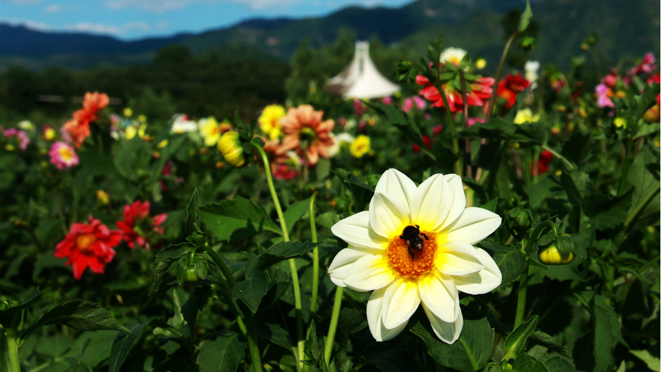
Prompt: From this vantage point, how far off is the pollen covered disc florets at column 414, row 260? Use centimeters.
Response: 32.3 centimeters

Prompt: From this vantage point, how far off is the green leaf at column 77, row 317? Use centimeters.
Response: 37.0 centimeters

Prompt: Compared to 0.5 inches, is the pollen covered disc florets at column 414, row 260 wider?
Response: yes

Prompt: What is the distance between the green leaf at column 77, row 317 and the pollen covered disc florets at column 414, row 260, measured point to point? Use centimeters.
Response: 21.5 centimeters

